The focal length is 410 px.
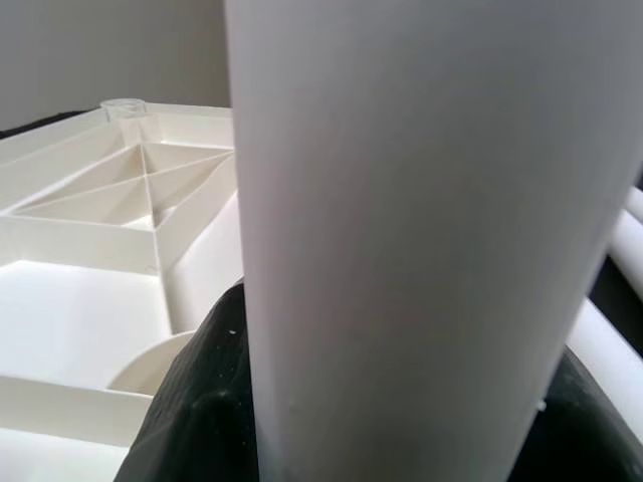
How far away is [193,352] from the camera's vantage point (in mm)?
63

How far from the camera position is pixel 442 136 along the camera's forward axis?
0.141 feet

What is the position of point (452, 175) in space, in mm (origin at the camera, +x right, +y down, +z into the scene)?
(14, -7, 45)

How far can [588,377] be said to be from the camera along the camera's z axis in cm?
6.6

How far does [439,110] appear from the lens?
0.138 ft

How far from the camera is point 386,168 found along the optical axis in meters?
0.04

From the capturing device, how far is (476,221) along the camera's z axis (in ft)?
0.15

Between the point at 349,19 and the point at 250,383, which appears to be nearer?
the point at 349,19

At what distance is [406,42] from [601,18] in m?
0.02

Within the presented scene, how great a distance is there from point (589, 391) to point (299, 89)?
62 mm

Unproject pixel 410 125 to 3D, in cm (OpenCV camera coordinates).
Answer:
(0.9, -1.2, 4.3)

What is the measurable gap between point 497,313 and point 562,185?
0.02m

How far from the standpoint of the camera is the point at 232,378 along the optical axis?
0.196ft

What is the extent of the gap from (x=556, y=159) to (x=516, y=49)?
13 millimetres

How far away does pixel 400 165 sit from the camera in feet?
0.15

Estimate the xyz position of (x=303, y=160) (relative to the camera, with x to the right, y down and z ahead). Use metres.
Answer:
(-0.002, -0.009, 0.048)

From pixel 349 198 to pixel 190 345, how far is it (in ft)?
0.12

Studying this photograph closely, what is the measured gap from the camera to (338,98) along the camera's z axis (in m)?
0.04
